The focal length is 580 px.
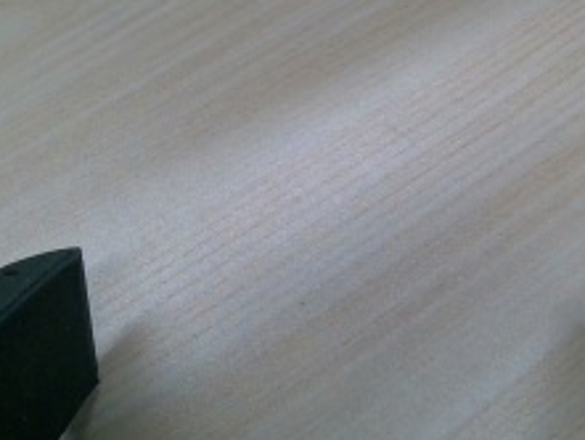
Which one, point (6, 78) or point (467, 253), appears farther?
point (6, 78)

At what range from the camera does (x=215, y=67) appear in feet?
0.429

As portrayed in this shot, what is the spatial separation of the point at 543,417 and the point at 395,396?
0.081 ft

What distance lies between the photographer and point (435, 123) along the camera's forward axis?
0.399 feet

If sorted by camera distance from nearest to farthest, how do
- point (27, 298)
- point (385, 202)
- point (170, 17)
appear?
point (27, 298) < point (385, 202) < point (170, 17)

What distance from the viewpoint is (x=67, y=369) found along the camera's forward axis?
0.078 m

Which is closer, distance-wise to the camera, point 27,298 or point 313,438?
point 27,298

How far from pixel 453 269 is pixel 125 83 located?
3.19 inches

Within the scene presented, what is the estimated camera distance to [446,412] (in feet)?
0.309

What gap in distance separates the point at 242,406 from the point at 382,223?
0.140 ft

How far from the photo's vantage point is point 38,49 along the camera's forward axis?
0.135 m

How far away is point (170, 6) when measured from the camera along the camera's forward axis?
0.140 m

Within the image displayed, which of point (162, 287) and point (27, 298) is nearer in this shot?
point (27, 298)

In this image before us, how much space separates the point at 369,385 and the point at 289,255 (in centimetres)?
2.8

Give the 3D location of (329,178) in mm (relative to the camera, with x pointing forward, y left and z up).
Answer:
(116, -8, 8)

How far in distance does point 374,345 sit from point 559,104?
0.223 ft

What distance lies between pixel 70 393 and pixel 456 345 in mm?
63

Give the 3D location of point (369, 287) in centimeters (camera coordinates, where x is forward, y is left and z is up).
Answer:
(10.5, -1.4, -1.2)

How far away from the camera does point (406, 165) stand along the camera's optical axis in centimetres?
11.7

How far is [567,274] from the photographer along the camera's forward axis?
105 mm

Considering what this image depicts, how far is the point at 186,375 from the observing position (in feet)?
0.324

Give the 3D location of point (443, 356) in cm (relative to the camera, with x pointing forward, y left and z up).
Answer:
(9.8, -2.6, -2.4)

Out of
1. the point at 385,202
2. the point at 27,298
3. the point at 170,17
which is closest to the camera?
the point at 27,298
